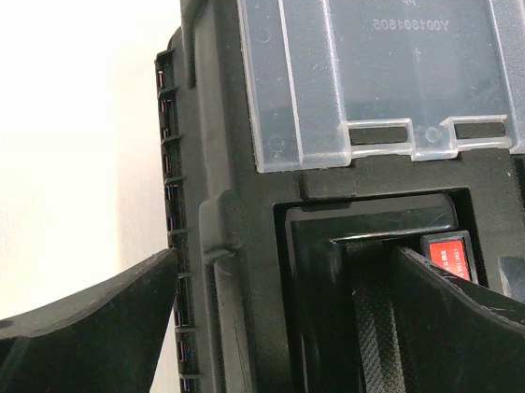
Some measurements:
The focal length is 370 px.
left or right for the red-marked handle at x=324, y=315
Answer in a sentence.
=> Compared with the jaws, the red-marked handle at x=324, y=315 is off to the right.
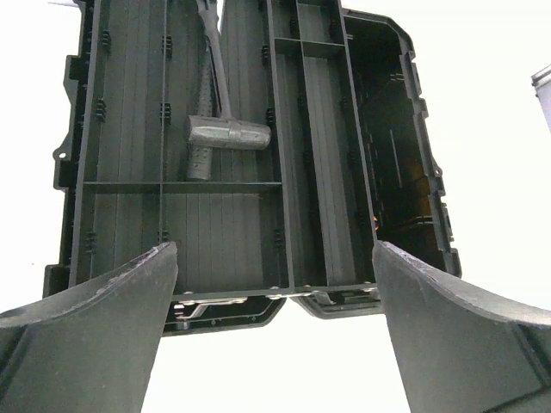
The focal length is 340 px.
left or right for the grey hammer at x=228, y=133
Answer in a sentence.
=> Compared with the jaws, the grey hammer at x=228, y=133 is off to the left.
